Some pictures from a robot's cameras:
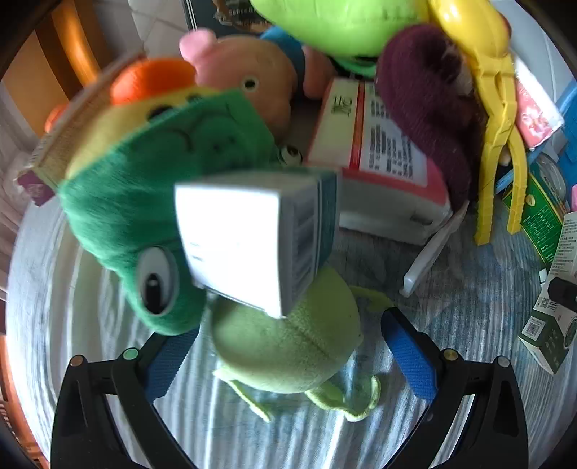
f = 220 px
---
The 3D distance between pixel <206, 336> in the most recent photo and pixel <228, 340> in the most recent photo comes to 5.8cm.
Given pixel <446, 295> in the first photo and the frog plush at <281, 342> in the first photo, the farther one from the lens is pixel <446, 295> in the first photo.
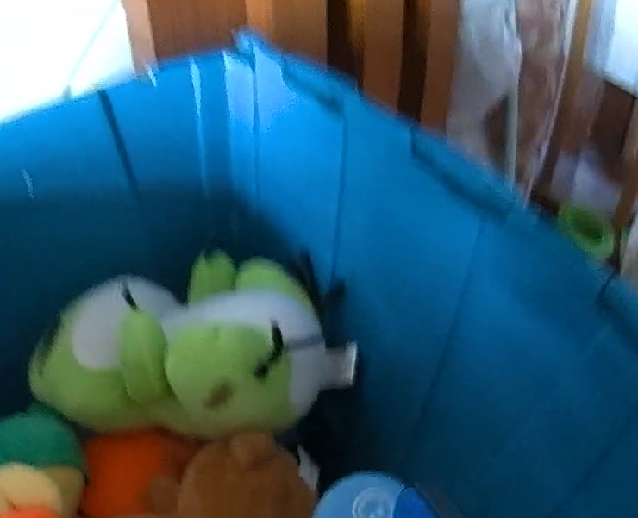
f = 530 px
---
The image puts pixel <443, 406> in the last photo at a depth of 28.7cm.
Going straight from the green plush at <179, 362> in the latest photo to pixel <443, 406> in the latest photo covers 15.1cm.
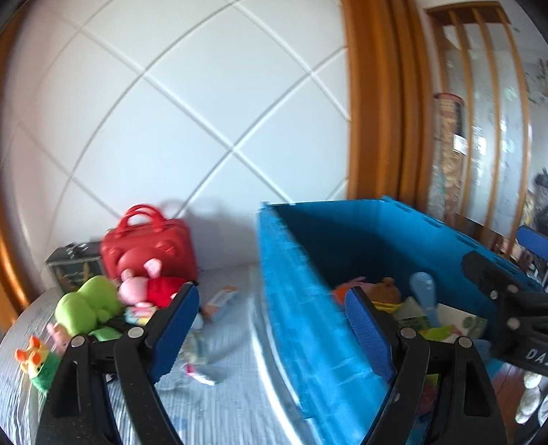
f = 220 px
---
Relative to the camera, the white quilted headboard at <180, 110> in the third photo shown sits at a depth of 59.6cm.
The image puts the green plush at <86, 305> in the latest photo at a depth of 36.8cm.
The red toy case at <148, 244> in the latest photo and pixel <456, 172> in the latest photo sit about 141.7cm from each other.
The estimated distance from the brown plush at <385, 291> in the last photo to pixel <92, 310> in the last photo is 71.7cm.
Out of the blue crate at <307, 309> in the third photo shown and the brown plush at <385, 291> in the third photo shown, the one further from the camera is the brown plush.
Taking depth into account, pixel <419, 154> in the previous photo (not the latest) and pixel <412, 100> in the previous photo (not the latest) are 56.2cm apart.
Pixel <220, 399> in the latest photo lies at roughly 33.7cm from the camera.
